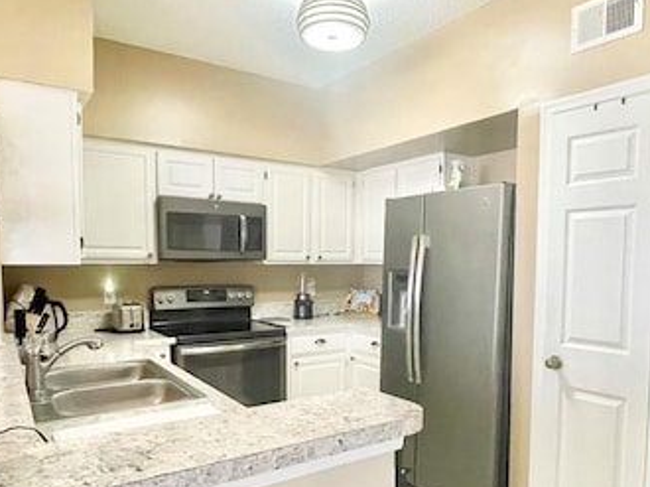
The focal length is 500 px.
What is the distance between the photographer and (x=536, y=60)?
93.7 inches

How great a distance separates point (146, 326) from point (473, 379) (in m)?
2.24

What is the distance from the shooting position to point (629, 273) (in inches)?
77.6

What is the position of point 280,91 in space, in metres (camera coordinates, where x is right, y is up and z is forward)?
(-0.32, 1.11, 3.91)

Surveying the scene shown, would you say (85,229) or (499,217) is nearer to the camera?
(499,217)

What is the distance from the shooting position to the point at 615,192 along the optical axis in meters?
2.03

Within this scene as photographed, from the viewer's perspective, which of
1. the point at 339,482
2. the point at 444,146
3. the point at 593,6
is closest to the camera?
the point at 339,482

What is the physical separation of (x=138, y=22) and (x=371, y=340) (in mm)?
2380

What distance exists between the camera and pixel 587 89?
7.09ft

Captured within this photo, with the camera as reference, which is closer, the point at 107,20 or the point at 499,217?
the point at 499,217

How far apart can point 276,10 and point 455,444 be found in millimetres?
2501

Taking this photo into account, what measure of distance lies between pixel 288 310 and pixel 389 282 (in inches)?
55.8

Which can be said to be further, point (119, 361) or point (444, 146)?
point (444, 146)

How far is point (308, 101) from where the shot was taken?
158 inches

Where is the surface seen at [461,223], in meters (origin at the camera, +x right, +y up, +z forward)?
(0.72, 0.09, 2.58)

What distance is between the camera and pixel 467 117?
273 cm

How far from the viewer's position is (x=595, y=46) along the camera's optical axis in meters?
2.15

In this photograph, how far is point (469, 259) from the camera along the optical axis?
2.52m

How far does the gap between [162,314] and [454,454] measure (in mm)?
2103

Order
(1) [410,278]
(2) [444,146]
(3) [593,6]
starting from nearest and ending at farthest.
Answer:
(3) [593,6], (1) [410,278], (2) [444,146]

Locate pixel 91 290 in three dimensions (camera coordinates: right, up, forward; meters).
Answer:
(-1.58, -0.35, 3.46)

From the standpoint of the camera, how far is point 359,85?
3.64 m

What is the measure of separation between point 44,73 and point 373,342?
2.36 meters
